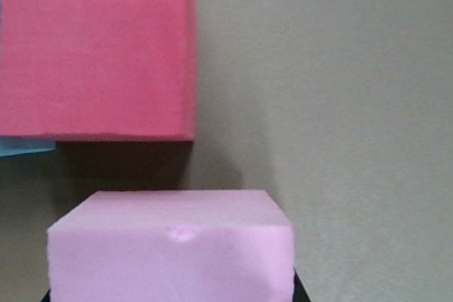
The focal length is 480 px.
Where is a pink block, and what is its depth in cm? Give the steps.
Position in the image: (173, 281)
Endpoints: (52, 295), (291, 295)
Size in the image = 291 − 52 = 239 px
Actual size ≈ 5.8 cm
Distance = focal length × actual size ÷ size in the image = 480 × 5.8 ÷ 239 = 11.6 cm
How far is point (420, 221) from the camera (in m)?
0.200
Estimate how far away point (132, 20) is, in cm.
14.7
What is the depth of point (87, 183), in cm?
20.2
